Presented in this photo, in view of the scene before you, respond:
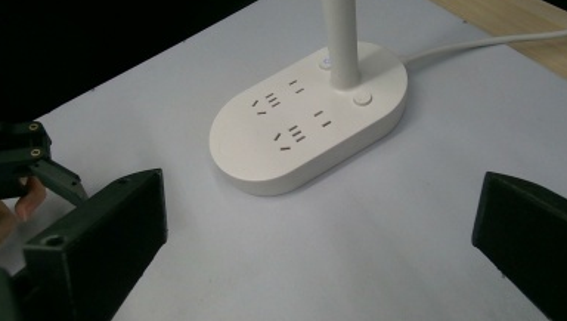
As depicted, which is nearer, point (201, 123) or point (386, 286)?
point (386, 286)

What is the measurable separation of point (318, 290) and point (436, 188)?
0.12m

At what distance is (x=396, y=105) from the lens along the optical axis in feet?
0.82

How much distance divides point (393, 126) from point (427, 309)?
0.456 feet

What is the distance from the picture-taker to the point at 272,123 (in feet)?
0.88

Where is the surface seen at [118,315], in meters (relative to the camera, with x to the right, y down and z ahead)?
(-0.125, 0.118, 0.245)

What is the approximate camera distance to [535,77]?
0.879ft

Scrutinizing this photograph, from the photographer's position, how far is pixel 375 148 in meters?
0.27

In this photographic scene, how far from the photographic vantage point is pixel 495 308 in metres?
0.19

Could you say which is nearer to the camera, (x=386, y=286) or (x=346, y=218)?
(x=386, y=286)

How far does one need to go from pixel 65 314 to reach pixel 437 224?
0.735 ft

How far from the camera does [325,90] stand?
0.27m

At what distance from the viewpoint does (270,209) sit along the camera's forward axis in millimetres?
263

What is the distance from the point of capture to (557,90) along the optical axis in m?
0.26

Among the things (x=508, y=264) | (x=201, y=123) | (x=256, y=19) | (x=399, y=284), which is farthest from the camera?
(x=256, y=19)

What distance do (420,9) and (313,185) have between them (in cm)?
23.6

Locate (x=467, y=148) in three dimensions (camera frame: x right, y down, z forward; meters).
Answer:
(0.144, -0.009, 0.249)

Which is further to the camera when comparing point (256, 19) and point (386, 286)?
point (256, 19)

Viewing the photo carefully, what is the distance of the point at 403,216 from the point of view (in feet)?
0.77

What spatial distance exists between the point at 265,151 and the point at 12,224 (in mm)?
209

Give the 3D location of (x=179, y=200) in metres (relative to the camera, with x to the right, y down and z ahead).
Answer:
(-0.093, 0.036, 0.288)

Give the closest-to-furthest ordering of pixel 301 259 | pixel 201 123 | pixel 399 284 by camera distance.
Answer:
1. pixel 399 284
2. pixel 301 259
3. pixel 201 123

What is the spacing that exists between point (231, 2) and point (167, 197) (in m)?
0.30
